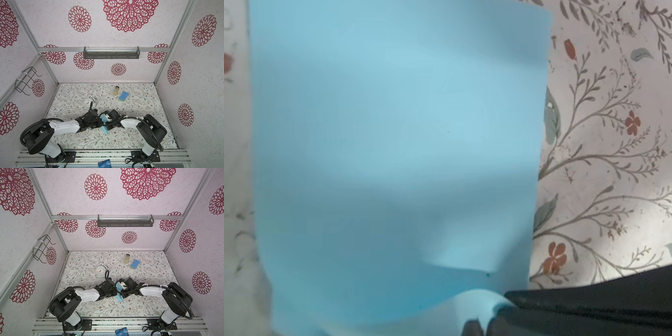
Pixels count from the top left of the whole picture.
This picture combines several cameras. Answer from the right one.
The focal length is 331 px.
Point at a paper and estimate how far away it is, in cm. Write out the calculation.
Location: (392, 131)
Endpoints: (252, 182), (535, 202)
Size in the image = √((535 − 252)² + (202 − 182)²) = 284 px
Real size ≈ 10.4 cm
Distance = focal length × real size / size in the image = 331 × 10.4 / 284 = 12.1 cm
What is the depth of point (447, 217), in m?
0.125
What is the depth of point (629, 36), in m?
0.189
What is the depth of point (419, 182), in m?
0.118
